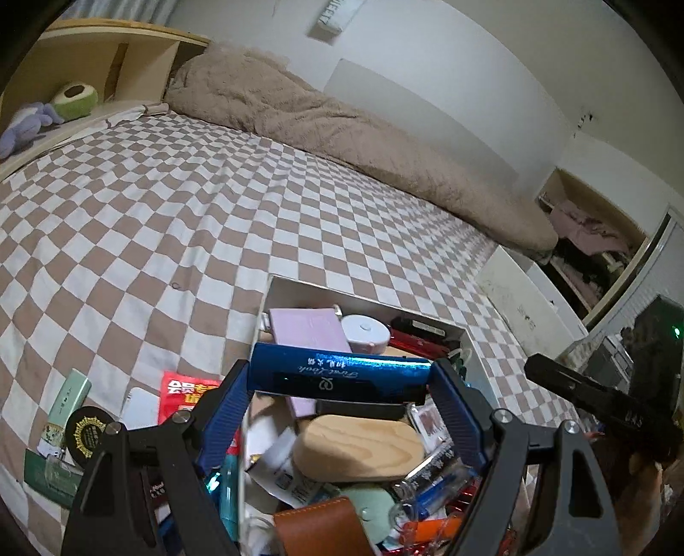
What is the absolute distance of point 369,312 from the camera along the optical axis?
28.8cm

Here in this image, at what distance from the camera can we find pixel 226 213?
0.376 meters

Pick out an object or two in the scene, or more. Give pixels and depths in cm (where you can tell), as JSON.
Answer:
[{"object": "red packet", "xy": [188, 396], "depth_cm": 16.8}, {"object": "black round lid", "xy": [88, 432]}, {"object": "shiny blue box", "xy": [340, 373], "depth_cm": 10.5}, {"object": "white container", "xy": [274, 295], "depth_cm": 24.9}, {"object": "round white tape", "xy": [366, 334], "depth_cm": 25.1}, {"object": "lilac case", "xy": [310, 329], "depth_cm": 22.2}]

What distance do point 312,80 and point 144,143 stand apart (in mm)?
816

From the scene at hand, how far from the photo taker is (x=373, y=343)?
24.0 centimetres

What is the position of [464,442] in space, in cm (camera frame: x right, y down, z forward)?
(4.0, 4.8, 6.8)

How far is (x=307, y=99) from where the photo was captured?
0.757 metres

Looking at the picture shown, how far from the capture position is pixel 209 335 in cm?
22.4

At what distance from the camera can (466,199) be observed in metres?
0.929

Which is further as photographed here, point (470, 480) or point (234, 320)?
point (234, 320)

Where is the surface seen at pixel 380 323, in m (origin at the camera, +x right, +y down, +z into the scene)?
(0.043, 0.032, 0.274)

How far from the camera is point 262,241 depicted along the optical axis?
1.209 feet

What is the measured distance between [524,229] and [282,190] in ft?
3.707

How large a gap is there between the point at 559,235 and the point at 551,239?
0.115m

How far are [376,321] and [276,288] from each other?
0.109m

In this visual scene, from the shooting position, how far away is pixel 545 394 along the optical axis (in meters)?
0.390

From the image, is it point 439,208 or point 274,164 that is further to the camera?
point 439,208

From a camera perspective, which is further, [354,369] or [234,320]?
[234,320]
